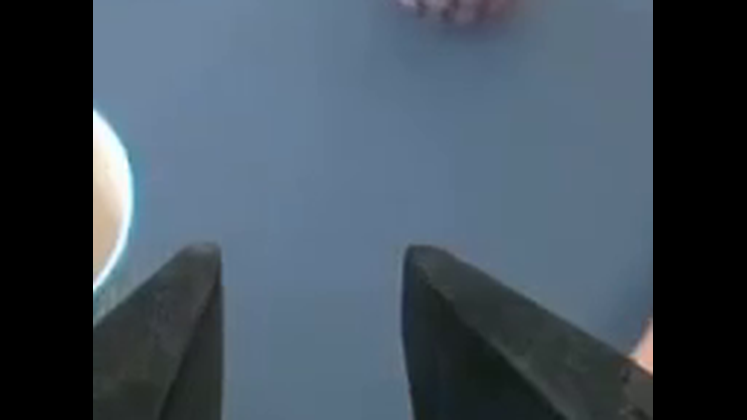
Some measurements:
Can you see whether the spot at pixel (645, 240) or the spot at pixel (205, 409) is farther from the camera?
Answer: spot at pixel (645, 240)
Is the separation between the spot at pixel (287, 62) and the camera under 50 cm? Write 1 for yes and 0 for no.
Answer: 1
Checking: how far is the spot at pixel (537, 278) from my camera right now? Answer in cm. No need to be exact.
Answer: 35
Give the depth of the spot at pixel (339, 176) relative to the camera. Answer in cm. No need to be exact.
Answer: 36
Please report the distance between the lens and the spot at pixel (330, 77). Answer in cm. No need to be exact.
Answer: 38
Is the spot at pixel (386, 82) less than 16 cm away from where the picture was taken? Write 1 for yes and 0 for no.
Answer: 0
